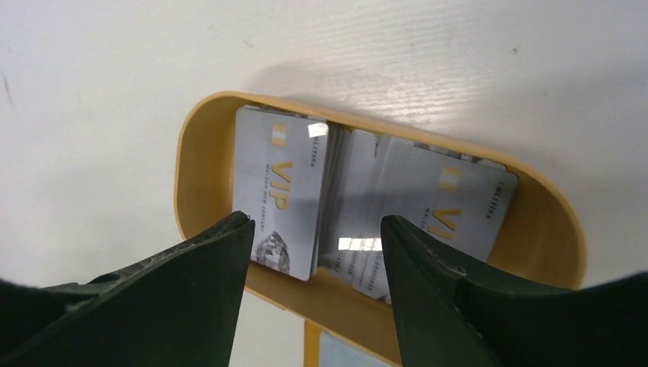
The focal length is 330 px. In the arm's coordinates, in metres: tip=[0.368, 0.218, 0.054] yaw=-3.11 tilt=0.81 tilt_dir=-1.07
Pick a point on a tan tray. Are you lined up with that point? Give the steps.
Tan tray: pixel (539, 248)
Where the gripper would land if lowered straight down: (341, 207)
Error right in the image ≈ 0.092 m
Error up in the image ≈ -0.009 m
Image right, in the arm's axes = (cos(yaw), sin(yaw)) = (cos(-3.11), sin(-3.11)) = (-1.000, -0.032)
Image up, in the arm's axes = (-sin(yaw), cos(yaw)) = (0.032, -1.000)
Move = error right × image right + error up × image up = 0.092 × (-1.000, -0.032) + (-0.009) × (0.032, -1.000) = (-0.092, 0.006) m
Goal = tip + move = (0.368, 0.218) + (-0.092, 0.006) = (0.276, 0.224) m
Length of the move = √((-0.092)² + 0.006²) = 0.092 m
Lined up (within 0.02 m)? 0.092 ≥ 0.02, so no
